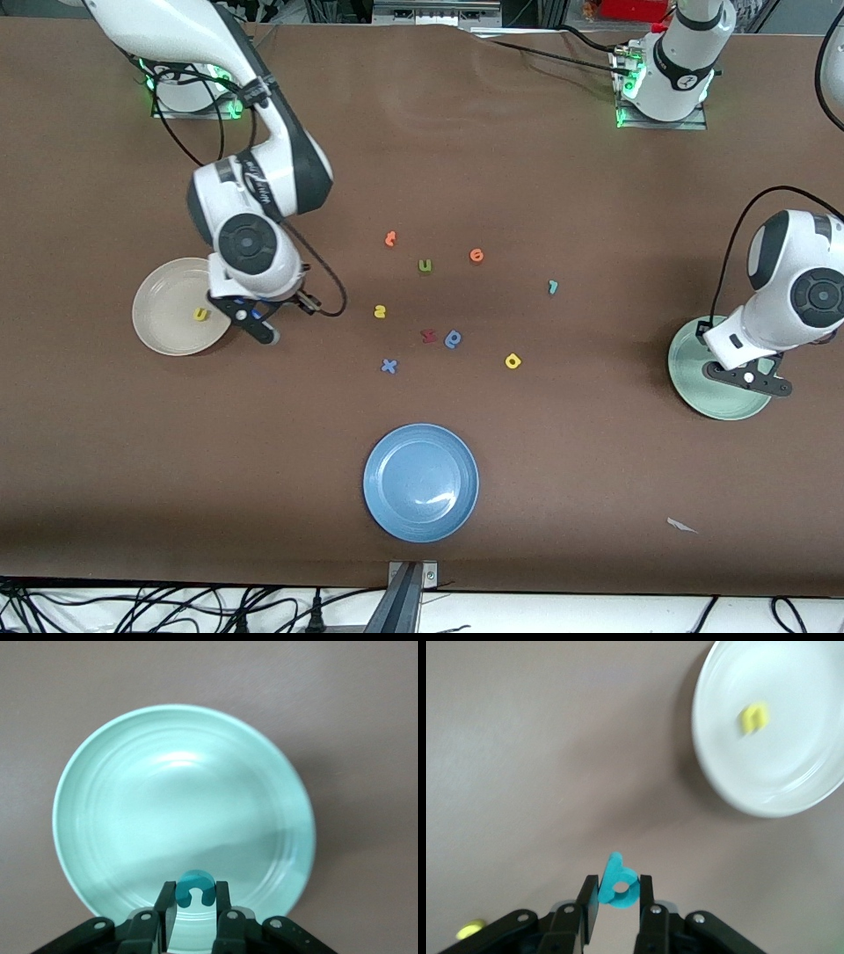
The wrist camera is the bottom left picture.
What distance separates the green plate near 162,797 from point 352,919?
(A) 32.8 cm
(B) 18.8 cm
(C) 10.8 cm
(B)
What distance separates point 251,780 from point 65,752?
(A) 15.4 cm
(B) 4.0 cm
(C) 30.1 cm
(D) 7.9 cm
(A)
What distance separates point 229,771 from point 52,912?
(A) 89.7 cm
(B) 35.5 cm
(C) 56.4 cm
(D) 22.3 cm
(D)
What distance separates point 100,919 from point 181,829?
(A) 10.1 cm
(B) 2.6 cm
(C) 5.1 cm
(A)
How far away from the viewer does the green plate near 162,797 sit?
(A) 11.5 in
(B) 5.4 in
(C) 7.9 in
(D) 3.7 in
(C)
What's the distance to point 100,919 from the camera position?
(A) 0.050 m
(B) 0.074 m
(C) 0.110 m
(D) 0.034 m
(C)
